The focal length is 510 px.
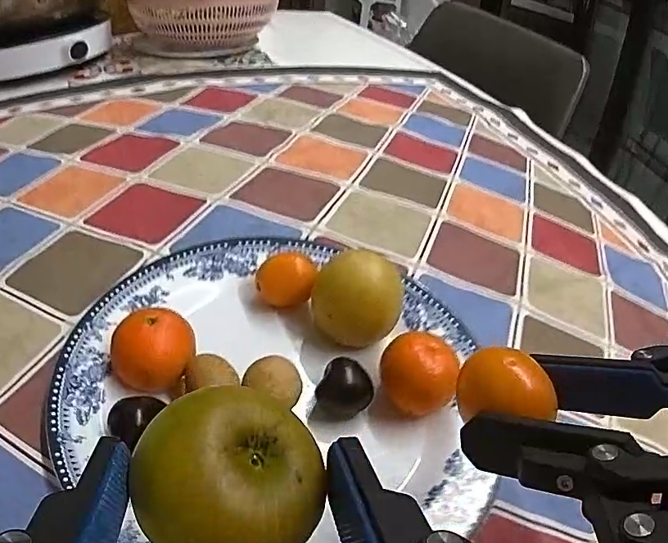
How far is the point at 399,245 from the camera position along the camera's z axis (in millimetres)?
355

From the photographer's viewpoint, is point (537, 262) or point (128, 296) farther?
point (537, 262)

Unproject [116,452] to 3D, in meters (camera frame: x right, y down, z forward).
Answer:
(-0.046, 0.039, 0.096)

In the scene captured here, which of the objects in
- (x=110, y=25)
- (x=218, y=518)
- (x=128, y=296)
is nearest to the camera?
(x=218, y=518)

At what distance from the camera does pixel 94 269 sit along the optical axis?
0.286m

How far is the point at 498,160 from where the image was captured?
1.687 ft

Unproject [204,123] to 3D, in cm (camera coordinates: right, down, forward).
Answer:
(-12.4, -15.0, 47.6)

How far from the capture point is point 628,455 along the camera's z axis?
100 mm

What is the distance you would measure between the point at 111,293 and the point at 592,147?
1.581 metres

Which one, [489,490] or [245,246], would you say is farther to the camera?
[245,246]

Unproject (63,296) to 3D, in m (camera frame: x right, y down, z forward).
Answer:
(-0.158, 0.012, 0.265)

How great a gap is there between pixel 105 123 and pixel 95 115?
0.030 m

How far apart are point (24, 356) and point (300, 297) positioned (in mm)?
153

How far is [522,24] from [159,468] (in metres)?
2.257

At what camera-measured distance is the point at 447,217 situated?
0.397 meters

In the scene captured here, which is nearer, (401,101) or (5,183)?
(5,183)

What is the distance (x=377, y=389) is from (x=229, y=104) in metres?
0.389

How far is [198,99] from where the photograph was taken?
20.73 inches

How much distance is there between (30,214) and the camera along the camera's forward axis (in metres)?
0.324

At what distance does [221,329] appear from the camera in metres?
0.259

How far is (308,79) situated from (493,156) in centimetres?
26.1

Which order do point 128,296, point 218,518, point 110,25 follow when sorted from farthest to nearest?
point 110,25 > point 128,296 > point 218,518

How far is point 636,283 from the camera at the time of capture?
384 mm
